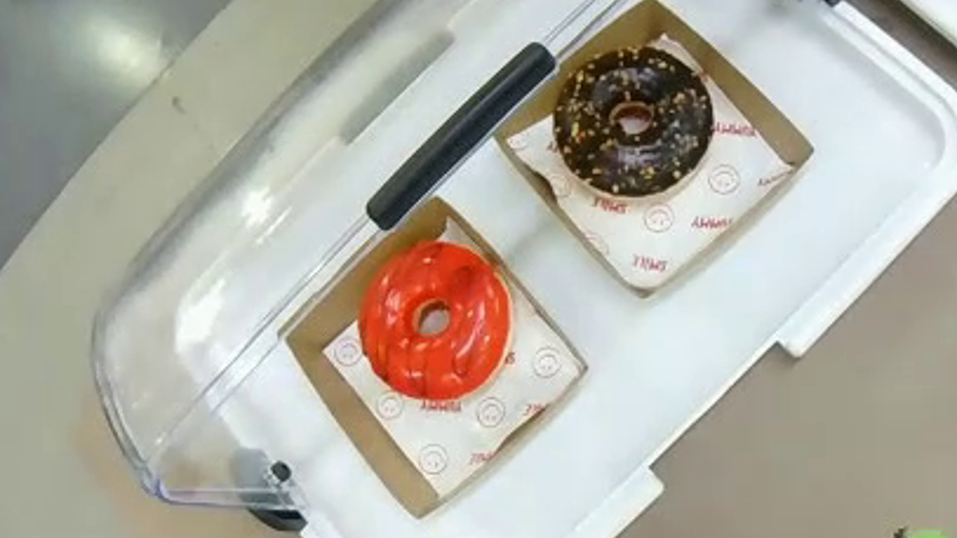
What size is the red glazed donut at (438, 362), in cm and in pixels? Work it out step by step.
Actual size ≈ 8.9 cm
Edges: (433, 243), (433, 398)
Apparent size = 398 − 243 = 155 px
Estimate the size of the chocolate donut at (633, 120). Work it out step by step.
Actual size ≈ 9.0 cm
Edges: (553, 122), (711, 122)
Apparent size = 711 − 553 = 158 px
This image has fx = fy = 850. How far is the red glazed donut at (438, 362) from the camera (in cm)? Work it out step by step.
Depth = focal length × actual size ÷ apparent size = 850 × 8.9 ÷ 155 = 48.8 cm
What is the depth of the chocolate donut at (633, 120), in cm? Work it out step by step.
Depth = focal length × actual size ÷ apparent size = 850 × 9.0 ÷ 158 = 48.4 cm
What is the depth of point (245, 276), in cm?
36.2
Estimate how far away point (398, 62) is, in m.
0.35
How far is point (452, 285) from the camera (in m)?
0.47
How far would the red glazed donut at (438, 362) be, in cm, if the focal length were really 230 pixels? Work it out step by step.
Depth = focal length × actual size ÷ apparent size = 230 × 8.9 ÷ 155 = 13.2 cm
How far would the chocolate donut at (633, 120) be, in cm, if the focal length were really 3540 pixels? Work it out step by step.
Depth = focal length × actual size ÷ apparent size = 3540 × 9.0 ÷ 158 = 201.6 cm
